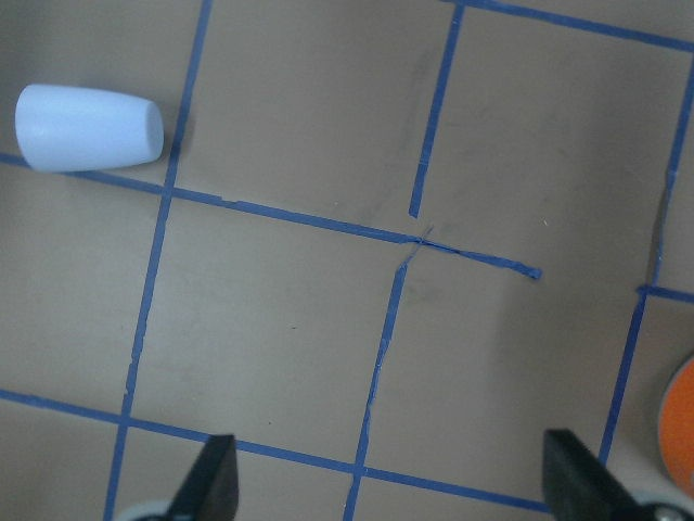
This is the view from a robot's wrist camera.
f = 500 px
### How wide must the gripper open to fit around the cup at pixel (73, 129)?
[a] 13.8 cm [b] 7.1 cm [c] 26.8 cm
[b] 7.1 cm

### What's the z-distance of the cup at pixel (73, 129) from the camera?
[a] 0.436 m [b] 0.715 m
[a] 0.436 m

